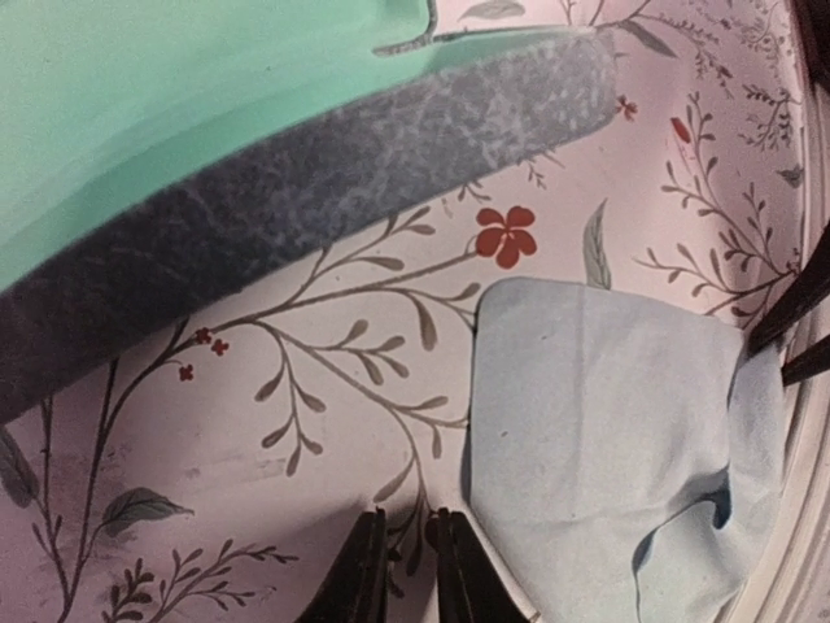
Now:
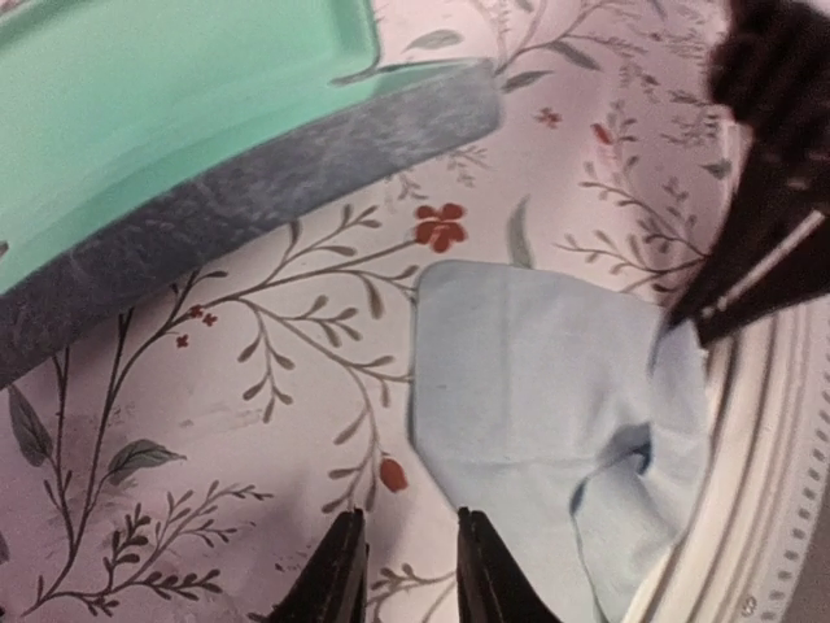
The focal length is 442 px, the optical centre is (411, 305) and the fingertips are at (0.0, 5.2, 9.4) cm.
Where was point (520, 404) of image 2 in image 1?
[591, 451]
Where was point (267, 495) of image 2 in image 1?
[291, 557]
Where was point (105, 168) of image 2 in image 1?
[91, 153]
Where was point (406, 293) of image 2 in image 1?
[464, 319]
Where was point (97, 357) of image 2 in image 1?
[85, 387]
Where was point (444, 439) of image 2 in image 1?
[503, 495]
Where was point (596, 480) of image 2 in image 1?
[664, 531]
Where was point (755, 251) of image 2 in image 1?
out of view
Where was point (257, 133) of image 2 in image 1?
[279, 114]
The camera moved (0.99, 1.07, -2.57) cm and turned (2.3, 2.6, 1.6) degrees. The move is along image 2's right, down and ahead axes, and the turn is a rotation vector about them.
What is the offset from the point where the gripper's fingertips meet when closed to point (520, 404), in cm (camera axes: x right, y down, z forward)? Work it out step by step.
Same point in image 1: (591, 451)
Lens distortion: too large to triangulate
Depth by eye ≈ 13.3 cm
Right of the camera ≈ 3.4 cm
Down from the camera ≈ 3.1 cm
From the fingertips = (right, down, depth) - fingertips = (3.4, 3.1, 13.3) - (0.0, 5.2, 9.4) = (3.4, -2.1, 3.9) cm
Would closing now pinch that exact spot? no
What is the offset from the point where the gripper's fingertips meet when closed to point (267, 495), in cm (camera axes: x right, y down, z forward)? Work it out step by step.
Same point in image 1: (291, 557)
Lens distortion: too large to triangulate
Depth by eye ≈ 11.3 cm
Right of the camera ≈ -4.1 cm
Down from the camera ≈ 5.4 cm
From the fingertips = (right, down, depth) - fingertips = (-4.1, 5.4, 11.3) - (0.0, 5.2, 9.4) = (-4.1, 0.2, 1.9) cm
Would closing now pinch that exact spot? no
